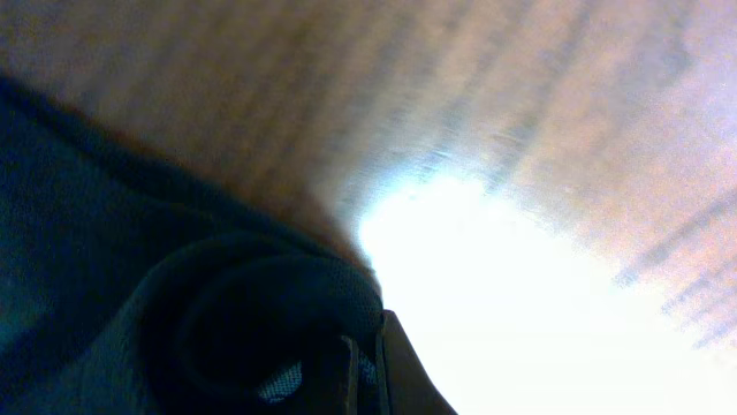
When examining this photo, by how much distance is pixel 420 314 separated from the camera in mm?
102

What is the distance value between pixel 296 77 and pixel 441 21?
0.104ft

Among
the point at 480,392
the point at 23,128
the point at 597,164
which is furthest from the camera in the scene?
the point at 480,392

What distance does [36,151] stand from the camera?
0.071 m

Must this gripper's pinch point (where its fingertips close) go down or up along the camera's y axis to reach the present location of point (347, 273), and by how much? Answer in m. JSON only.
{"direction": "up", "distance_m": 0.018}

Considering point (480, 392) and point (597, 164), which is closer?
point (597, 164)

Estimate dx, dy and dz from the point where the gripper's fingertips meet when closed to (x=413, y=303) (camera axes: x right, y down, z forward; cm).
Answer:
(1.3, -0.9, 0.6)

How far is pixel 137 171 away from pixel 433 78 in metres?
0.064

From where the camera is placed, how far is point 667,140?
0.096m

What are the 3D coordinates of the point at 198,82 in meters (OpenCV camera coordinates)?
(-0.032, -0.024, 0.071)

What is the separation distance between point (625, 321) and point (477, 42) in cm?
10.2

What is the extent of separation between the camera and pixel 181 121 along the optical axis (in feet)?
0.241

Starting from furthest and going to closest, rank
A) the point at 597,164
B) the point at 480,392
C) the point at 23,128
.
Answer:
the point at 480,392 → the point at 597,164 → the point at 23,128

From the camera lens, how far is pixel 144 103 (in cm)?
7.1

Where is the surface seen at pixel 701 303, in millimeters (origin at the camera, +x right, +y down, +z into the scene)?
(111, 32, 123)

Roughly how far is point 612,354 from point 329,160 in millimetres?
116

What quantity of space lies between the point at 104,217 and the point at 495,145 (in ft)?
0.285

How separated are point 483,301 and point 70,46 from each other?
4.27 inches

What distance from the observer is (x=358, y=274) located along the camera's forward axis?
93 mm

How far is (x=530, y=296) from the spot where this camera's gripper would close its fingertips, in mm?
50

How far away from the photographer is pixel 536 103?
8.6 cm

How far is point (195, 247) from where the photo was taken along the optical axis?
0.268 ft

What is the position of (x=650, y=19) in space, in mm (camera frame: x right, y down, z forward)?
(64, -42, 83)

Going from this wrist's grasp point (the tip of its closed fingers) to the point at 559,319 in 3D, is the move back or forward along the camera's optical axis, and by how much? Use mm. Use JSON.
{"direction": "forward", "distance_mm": 18}

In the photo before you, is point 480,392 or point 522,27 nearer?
point 522,27

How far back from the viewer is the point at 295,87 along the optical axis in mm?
75
